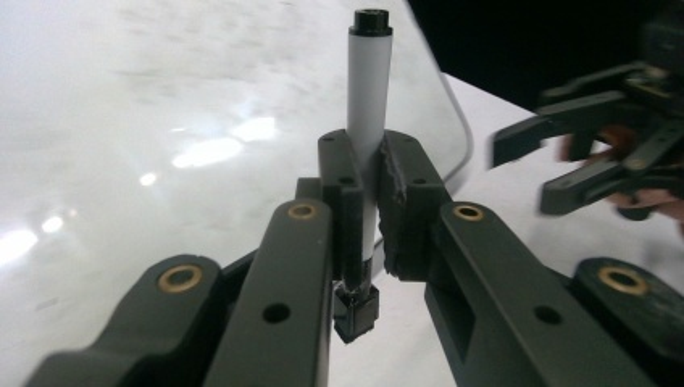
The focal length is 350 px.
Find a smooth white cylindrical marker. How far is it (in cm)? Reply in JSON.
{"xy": [371, 29], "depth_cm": 9.1}
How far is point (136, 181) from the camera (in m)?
0.17
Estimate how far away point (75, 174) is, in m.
0.16
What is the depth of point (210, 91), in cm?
20.3
